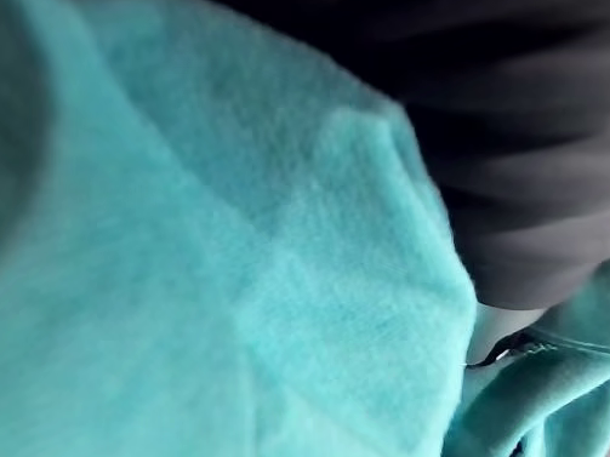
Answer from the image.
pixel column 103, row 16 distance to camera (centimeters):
7.5
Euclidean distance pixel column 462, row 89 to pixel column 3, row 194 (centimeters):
8.8
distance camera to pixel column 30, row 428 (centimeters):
7.1
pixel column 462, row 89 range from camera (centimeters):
6.7
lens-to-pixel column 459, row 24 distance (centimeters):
6.1
